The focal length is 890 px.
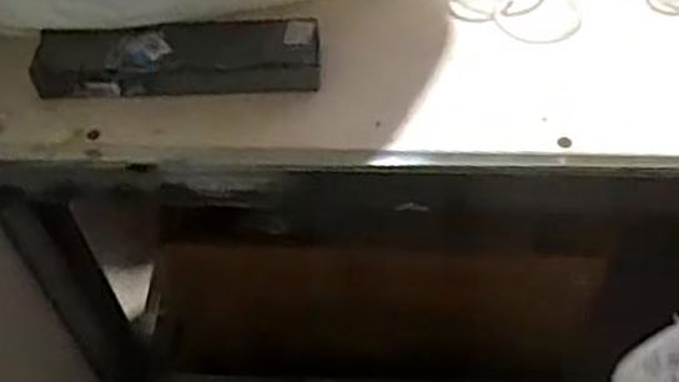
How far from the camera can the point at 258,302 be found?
3.148ft

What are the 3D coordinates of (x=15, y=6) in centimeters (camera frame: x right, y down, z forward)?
(-23.3, -13.3, 63.8)

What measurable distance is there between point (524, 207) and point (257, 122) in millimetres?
204

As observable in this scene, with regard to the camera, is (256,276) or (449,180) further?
(256,276)

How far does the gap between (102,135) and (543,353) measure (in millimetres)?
585

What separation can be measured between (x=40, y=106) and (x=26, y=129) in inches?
0.80

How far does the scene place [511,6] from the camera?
0.720 metres

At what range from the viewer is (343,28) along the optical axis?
0.675m

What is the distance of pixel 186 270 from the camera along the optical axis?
3.035 feet

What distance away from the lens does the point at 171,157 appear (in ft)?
2.045

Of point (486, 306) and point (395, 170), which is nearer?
point (395, 170)

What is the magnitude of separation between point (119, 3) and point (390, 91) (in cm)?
20.5

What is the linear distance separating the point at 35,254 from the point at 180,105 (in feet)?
0.680

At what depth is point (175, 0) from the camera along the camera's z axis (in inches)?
24.46

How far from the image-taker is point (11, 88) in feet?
2.079

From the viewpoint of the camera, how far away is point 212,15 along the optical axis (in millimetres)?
647

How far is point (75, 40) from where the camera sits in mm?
640

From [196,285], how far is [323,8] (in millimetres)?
382

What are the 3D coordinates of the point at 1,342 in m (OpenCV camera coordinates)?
(-0.300, 0.135, 0.789)

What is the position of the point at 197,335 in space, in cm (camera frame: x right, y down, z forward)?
(-15.8, 16.1, 99.4)

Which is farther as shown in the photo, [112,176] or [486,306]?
[486,306]
